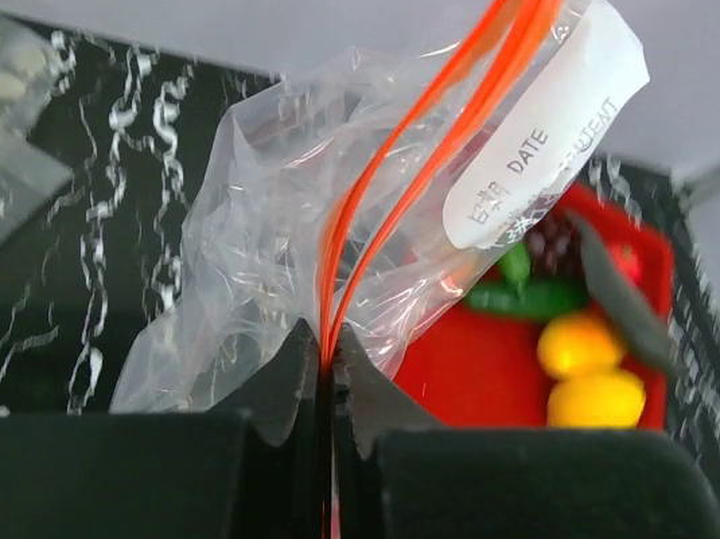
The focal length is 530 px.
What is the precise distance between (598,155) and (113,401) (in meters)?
0.789

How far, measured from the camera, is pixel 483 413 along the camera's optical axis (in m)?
0.097

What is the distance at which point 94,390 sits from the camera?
0.394m

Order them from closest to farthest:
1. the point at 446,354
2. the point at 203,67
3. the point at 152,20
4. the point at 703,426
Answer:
the point at 446,354 < the point at 152,20 < the point at 203,67 < the point at 703,426

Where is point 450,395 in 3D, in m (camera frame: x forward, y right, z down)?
(0.125, 0.021, 0.030)

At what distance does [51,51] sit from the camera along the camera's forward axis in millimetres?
491

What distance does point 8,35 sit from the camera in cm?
47.4

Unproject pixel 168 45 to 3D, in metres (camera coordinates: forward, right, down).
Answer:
(0.540, -0.201, -0.236)

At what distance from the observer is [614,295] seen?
52.4 centimetres

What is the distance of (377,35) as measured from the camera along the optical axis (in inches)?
21.52

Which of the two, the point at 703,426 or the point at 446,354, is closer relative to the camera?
the point at 446,354

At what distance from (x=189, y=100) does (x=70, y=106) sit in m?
0.112

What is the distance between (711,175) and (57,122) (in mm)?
873

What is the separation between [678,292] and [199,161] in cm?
62.6

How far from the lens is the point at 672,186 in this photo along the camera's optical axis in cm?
79.6

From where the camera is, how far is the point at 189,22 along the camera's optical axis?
516mm

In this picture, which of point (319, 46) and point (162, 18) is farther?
point (319, 46)

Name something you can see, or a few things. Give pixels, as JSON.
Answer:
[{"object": "zip-top bag", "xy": [267, 225]}]
